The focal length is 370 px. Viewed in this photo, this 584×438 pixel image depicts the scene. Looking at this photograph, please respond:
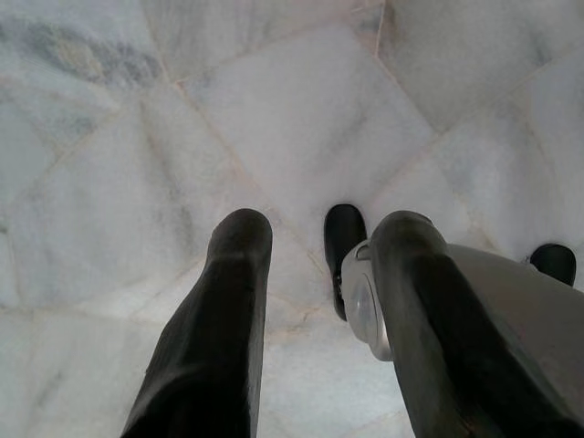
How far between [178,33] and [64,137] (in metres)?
0.28

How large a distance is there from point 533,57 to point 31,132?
88.2cm

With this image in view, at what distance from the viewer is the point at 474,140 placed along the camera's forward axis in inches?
24.17

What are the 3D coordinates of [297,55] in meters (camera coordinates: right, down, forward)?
(0.002, -0.279, 0.627)

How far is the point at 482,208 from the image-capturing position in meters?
0.62

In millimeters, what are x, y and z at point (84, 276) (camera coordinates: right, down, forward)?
(-390, 103, 683)

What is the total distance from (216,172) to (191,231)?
11.4 cm

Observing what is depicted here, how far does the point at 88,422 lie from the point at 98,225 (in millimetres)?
372

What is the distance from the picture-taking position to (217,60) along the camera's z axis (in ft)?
2.09

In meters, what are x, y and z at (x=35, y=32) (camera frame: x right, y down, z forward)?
(-0.471, -0.340, 0.667)

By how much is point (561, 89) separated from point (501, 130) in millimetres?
113

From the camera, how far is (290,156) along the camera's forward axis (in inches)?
25.03

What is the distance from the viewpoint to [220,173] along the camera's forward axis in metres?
0.65

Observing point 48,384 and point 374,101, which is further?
point 48,384

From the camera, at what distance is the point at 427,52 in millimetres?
612

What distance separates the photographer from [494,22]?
1.980 feet

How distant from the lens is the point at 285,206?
2.103 feet

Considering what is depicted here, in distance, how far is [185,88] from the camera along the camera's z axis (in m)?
0.65

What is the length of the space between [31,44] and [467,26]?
0.76 metres
